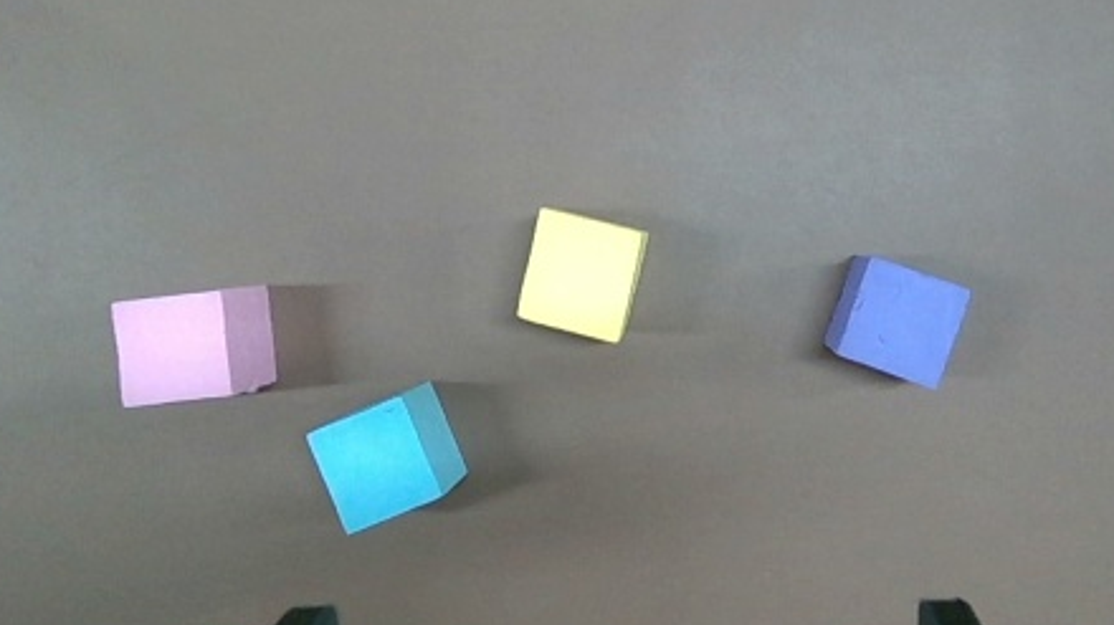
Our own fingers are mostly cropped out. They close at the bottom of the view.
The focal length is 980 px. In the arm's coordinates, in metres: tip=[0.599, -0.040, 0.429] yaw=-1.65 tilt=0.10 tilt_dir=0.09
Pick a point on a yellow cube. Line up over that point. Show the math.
Yellow cube: at (581, 277)
Going straight down, the gripper lands at: (686, 343)
Offset right in the picture ~ -0.056 m
Offset up in the picture ~ 0.043 m
Picture right, in the arm's axes = (cos(yaw), sin(yaw)) = (cos(-1.65), sin(-1.65)) = (-0.079, -0.997)
Picture up, in the arm's axes = (-sin(yaw), cos(yaw)) = (0.997, -0.079)
Move = offset right * picture right + offset up * picture up = -0.056 * (-0.079, -0.997) + 0.043 * (0.997, -0.079) = (0.047, 0.052) m
Goal = tip + move = (0.599, -0.040) + (0.047, 0.052) = (0.646, 0.012) m
Distance to move = sqrt(0.047**2 + 0.052**2) = 0.070 m
Lined up already (within 0.02 m)? 0.070 >= 0.02, so no
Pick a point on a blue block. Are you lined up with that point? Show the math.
Blue block: at (391, 456)
Going straight down, the gripper lands at: (686, 343)
Offset right in the picture ~ -0.162 m
Offset up in the picture ~ -0.054 m
Picture right, in the arm's axes = (cos(yaw), sin(yaw)) = (cos(-1.65), sin(-1.65)) = (-0.079, -0.997)
Picture up, in the arm's axes = (-sin(yaw), cos(yaw)) = (0.997, -0.079)
Move = offset right * picture right + offset up * picture up = -0.162 * (-0.079, -0.997) + (-0.054) * (0.997, -0.079) = (-0.041, 0.166) m
Goal = tip + move = (0.599, -0.040) + (-0.041, 0.166) = (0.558, 0.126) m
Distance to move = sqrt((-0.041)**2 + 0.166**2) = 0.171 m
Lined up (within 0.02 m)? 0.171 >= 0.02, so no
